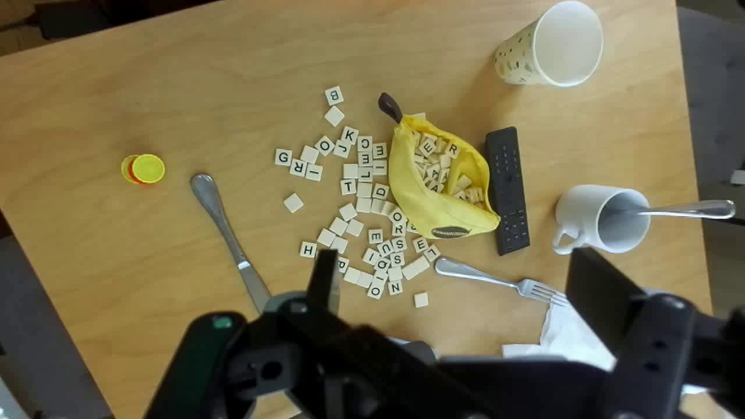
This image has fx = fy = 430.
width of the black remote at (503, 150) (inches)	2
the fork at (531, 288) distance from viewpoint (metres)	0.63
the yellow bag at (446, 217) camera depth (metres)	0.54
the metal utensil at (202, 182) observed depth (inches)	20
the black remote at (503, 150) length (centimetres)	17
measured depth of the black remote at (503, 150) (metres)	0.57
